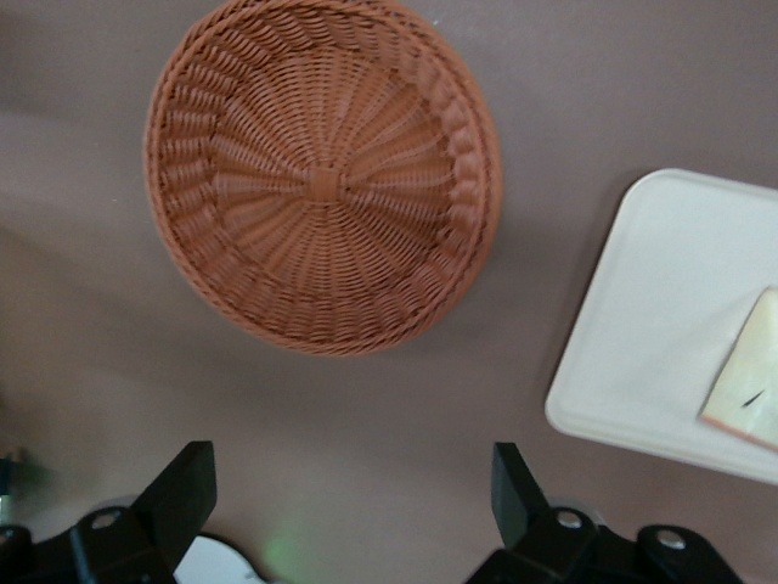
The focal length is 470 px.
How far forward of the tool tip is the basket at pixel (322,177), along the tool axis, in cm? That'd be 27.7 centimetres.
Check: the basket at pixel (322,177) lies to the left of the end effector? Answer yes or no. Yes
